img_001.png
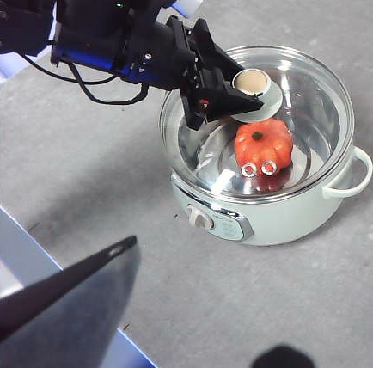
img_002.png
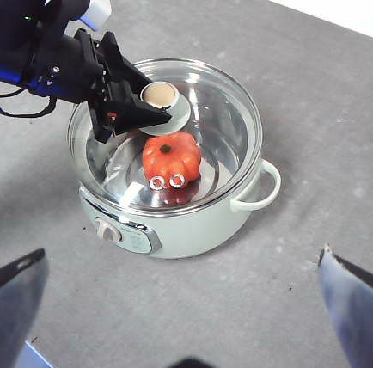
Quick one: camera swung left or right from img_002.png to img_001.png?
left
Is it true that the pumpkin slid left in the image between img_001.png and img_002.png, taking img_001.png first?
yes
